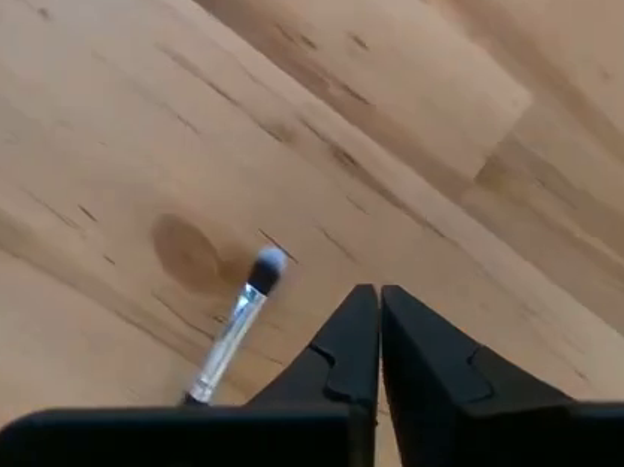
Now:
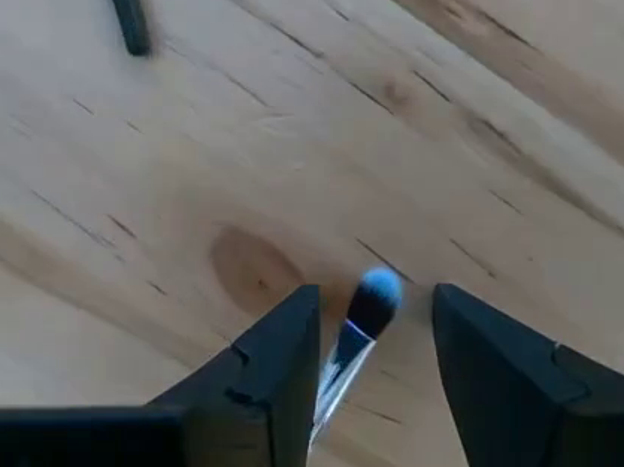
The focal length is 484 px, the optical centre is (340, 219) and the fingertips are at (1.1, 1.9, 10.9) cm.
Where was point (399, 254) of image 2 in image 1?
[284, 238]
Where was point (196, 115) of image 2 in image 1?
[150, 137]
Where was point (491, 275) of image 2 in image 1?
[348, 255]
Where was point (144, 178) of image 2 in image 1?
[108, 178]
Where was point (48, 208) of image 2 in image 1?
[32, 197]
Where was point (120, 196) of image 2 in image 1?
[88, 191]
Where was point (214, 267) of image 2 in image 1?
[154, 245]
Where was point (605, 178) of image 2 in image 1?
[420, 193]
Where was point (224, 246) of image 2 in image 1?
[162, 229]
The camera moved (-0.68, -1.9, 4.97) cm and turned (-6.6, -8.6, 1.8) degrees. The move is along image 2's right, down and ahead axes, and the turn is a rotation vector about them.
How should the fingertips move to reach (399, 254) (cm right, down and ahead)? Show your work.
Match in image 1: (284, 238)
Lens distortion: small
Corrected for the turn = (284, 238) rotated by (6.6, 8.6, -1.8) degrees = (357, 183)
Shift in y = 183 - 254 = -71 px
Pixels from centre = 183 - 219 = -36 px
Depth = (focal length × move down - pixels from centre × move ahead) / shift = (484 × (-1.9) - (-36) × 4.97) / (-71) = (-919.6 - (-178.92)) / (-71) = -740.68 / (-71) = 10.4 cm
Right of the camera = (x - centre x) × depth / focal length = (399 - 340) × 10.4 / 484 = 1.3 cm
Down from the camera = (y - centre y) × depth / focal length = (254 - 219) × 10.4 / 484 = 0.8 cm
Offset = (right, down, depth) - fingertips = (1.3, 0.8, 10.4) - (1.1, 1.9, 10.9) = (0.2, -1.1, -0.5) cm
Is that point where the fingertips would close? maybe
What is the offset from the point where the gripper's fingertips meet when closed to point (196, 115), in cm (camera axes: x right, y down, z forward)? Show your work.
Match in image 1: (150, 137)
Lens distortion: small
Corrected for the turn = (150, 137) rotated by (6.6, 8.6, -1.8) degrees = (223, 88)
Shift in x = 223 - 196 = 27 px
Pixels from centre = 223 - 340 = -117 px
Depth = (focal length × move right - pixels from centre × move ahead) / shift = (484 × (-0.68) - (-117) × 4.97) / 27 = (-329.12 - (-581.49)) / 27 = 252.37 / 27 = 9.3 cm
Right of the camera = (x - centre x) × depth / focal length = (196 - 340) × 9.3 / 484 = -2.8 cm
Down from the camera = (y - centre y) × depth / focal length = (115 - 219) × 9.3 / 484 = -2.0 cm
Offset = (right, down, depth) - fingertips = (-2.8, -2.0, 9.3) - (1.1, 1.9, 10.9) = (-3.9, -3.9, -1.6) cm
Is that point where the fingertips would close? no
